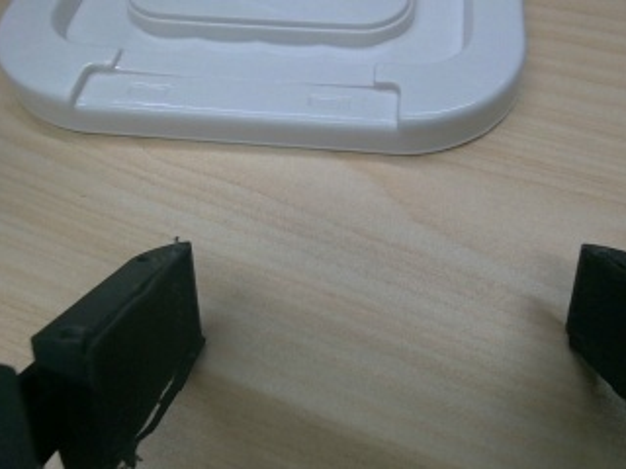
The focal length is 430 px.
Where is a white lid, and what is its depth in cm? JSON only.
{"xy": [362, 75], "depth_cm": 13.1}
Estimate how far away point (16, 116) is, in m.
0.133
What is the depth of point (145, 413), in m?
0.068
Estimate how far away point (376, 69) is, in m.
0.124
